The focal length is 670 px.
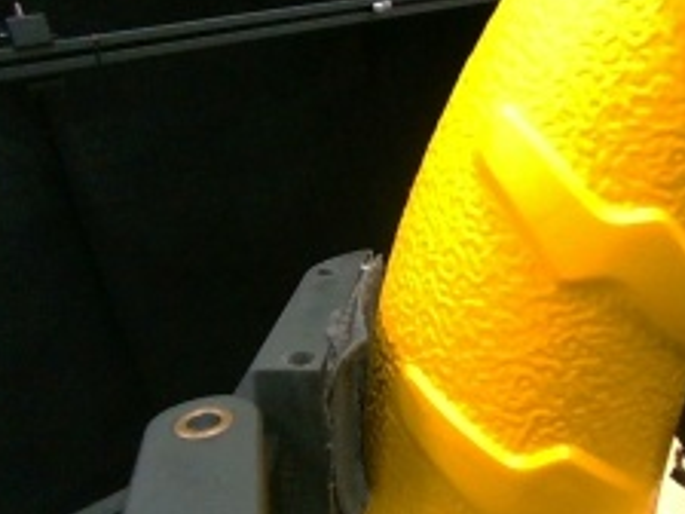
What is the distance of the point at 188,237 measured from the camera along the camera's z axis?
1.109m

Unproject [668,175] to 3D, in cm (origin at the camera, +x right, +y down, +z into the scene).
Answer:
(3.2, -0.8, 6.0)

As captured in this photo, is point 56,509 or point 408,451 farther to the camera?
point 56,509

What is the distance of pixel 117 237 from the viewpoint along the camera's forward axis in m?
1.063

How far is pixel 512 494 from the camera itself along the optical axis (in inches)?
2.87

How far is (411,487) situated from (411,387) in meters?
0.014

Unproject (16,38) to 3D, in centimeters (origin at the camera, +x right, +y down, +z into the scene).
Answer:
(-38.3, -26.3, 88.1)

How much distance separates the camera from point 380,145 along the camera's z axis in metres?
1.228

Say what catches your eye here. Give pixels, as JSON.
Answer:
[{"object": "ring", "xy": [594, 237]}]

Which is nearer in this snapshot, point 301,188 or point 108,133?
point 108,133

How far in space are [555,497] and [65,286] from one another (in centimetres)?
105.5

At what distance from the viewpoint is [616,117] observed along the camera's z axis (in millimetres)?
61

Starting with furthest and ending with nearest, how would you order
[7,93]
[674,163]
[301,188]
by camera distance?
[301,188]
[7,93]
[674,163]

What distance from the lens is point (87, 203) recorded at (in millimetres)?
1033

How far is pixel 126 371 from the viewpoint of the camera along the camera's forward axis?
1.107m

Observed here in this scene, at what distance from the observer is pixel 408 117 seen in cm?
124.4

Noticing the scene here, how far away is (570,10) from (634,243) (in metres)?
0.024

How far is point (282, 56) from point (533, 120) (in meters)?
1.090
